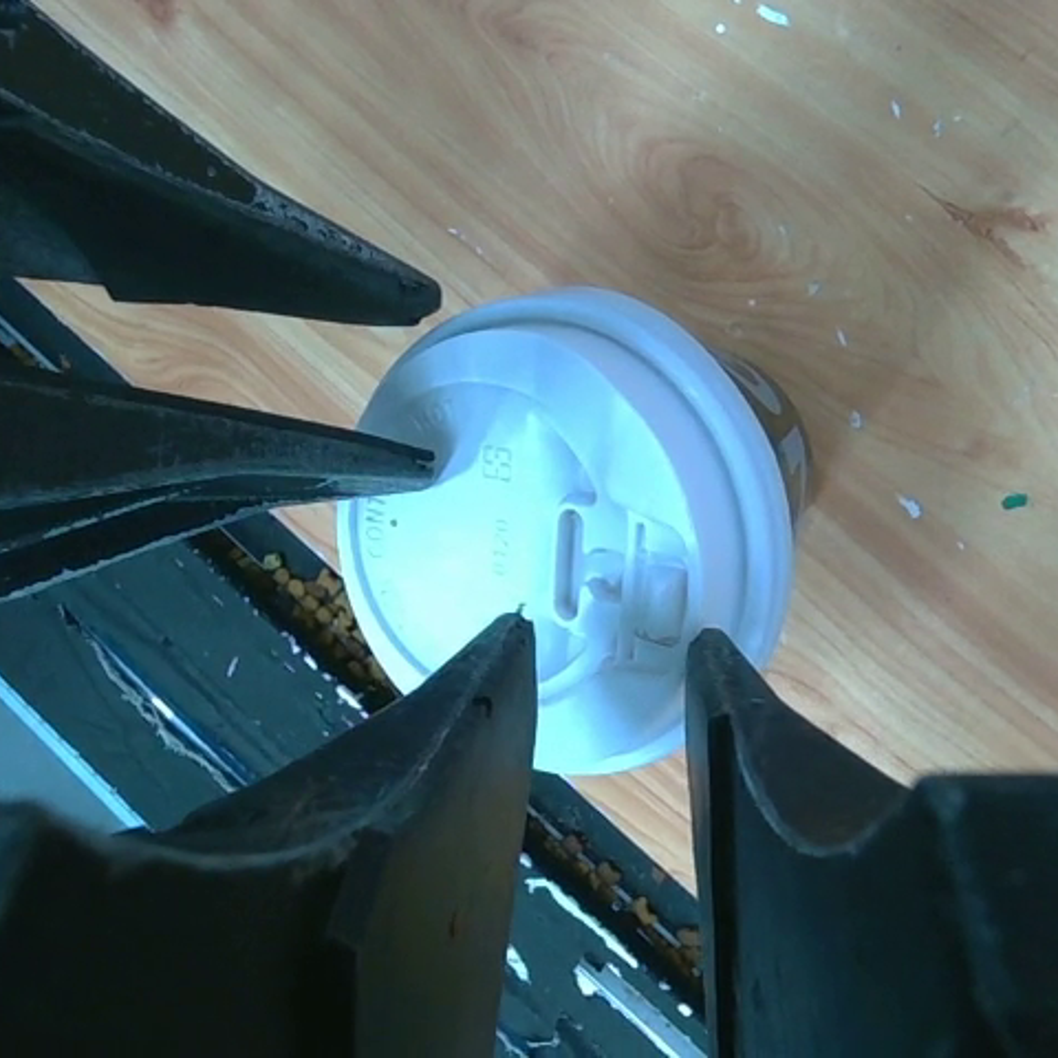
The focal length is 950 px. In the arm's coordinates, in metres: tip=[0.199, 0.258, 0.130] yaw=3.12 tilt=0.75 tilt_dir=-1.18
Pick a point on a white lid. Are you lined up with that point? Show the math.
White lid: at (598, 519)
Where the gripper would land if it went straight down: (631, 620)
Gap right in the image: about -0.005 m
Gap up in the image: about 0.017 m
Image right, in the arm's axes = (cos(yaw), sin(yaw)) = (cos(3.12), sin(3.12)) = (-1.000, 0.022)
Image up, in the arm's axes = (-sin(yaw), cos(yaw)) = (-0.022, -1.000)
Move = gap right * image right + gap up * image up = -0.005 * (-1.000, 0.022) + 0.017 * (-0.022, -1.000) = (0.005, -0.017) m
New position = tip + move = (0.199, 0.258) + (0.005, -0.017) = (0.204, 0.241) m
Length of the move = sqrt(0.005^2 + (-0.017)^2) = 0.018 m
Lined up (within 0.02 m)? 0.018 < 0.02, so yes
